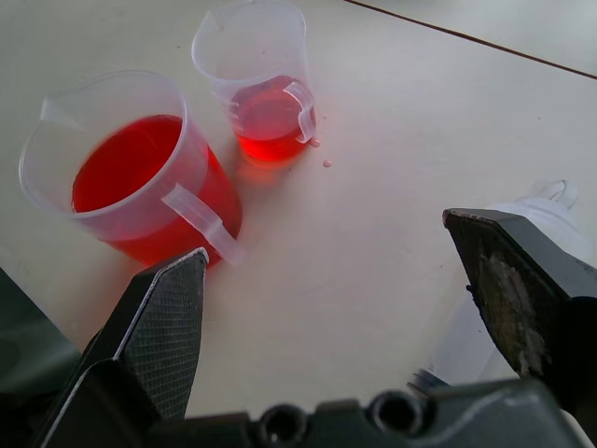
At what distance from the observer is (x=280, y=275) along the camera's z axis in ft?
0.781

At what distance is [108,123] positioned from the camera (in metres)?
0.224

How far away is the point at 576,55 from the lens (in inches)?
11.54

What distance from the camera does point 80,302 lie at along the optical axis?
24.8 centimetres

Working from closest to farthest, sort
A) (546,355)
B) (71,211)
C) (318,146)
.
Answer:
1. (546,355)
2. (71,211)
3. (318,146)

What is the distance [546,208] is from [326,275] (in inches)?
5.78

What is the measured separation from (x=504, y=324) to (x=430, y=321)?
0.149 metres

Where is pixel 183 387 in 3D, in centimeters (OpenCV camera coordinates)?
(-2.3, 3.4, 7.6)

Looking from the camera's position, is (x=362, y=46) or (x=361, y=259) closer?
(x=361, y=259)

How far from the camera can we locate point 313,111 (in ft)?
0.884

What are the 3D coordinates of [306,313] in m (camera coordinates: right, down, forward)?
(0.007, 0.055, 0.226)

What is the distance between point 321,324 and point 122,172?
15.5 cm

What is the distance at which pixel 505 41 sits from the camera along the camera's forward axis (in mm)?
308

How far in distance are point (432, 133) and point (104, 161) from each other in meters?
0.226

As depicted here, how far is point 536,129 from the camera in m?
0.264

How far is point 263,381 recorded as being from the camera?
0.693ft

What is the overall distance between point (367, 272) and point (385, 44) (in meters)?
0.210

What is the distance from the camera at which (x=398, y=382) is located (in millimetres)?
204

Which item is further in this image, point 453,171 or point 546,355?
point 453,171

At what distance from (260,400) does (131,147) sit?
17.1 centimetres

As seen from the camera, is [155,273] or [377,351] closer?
[155,273]

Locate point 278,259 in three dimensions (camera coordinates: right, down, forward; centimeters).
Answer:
(-1.0, 2.3, 24.3)

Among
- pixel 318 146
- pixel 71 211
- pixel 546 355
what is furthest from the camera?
pixel 318 146
